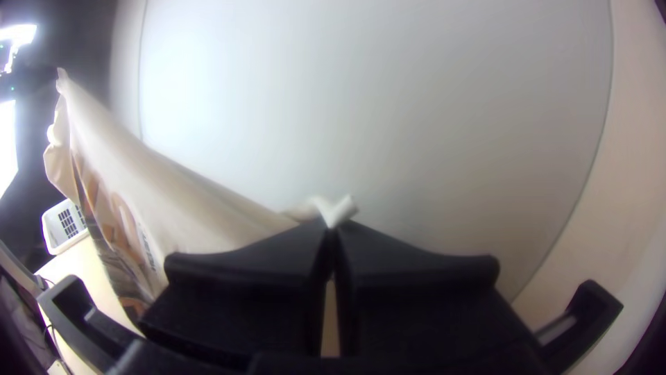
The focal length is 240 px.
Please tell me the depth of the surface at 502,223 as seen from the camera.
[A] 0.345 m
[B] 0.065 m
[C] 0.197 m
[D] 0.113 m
[A]
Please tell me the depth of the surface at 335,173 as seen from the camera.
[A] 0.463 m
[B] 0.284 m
[A]
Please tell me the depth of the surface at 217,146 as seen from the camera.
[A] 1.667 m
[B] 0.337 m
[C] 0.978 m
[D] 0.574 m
[D]
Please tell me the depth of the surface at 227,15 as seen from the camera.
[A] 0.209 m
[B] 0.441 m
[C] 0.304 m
[B]
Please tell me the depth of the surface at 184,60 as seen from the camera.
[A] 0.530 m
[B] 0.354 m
[A]
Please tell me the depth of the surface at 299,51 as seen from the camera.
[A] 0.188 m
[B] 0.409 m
[B]
